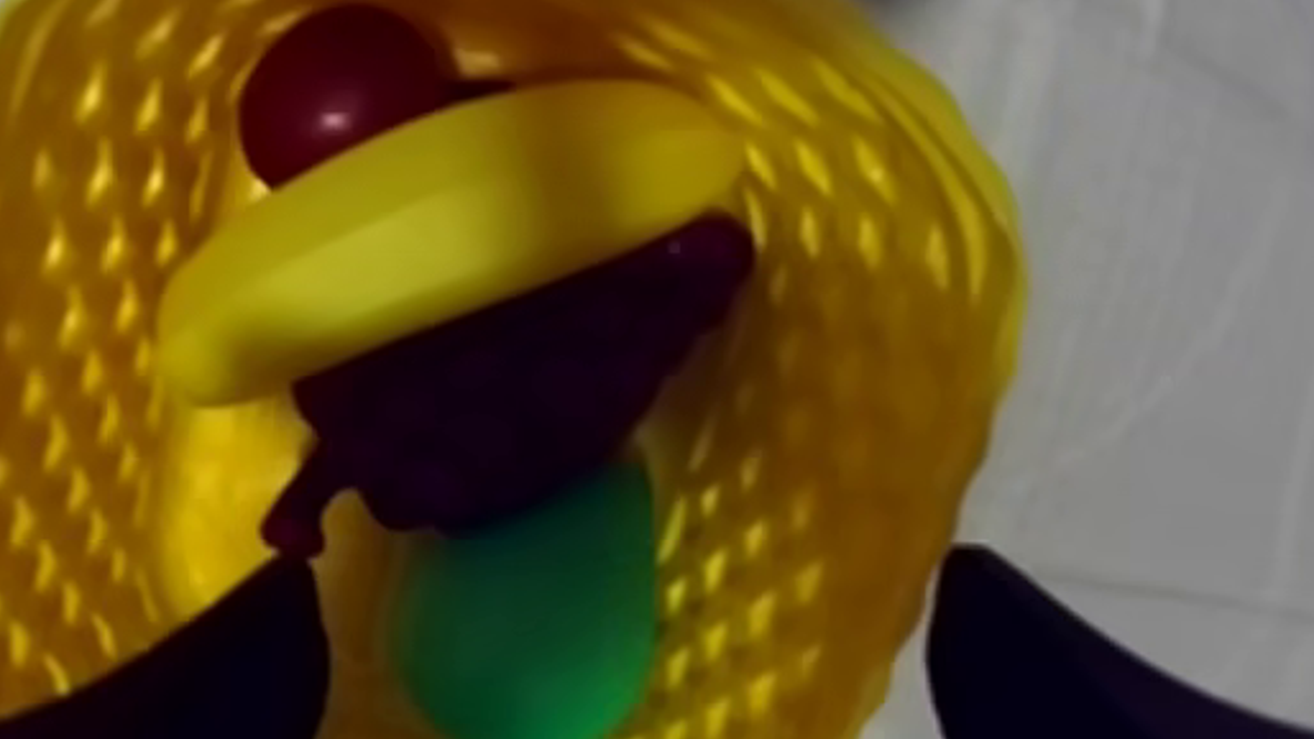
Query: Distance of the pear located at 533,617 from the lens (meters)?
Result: 0.215 m
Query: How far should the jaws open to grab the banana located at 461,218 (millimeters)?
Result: 37 mm
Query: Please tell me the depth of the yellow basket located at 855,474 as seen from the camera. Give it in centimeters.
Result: 20.2 cm
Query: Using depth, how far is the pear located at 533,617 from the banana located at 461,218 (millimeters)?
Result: 91 mm
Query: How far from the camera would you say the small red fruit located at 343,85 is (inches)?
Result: 7.3 in
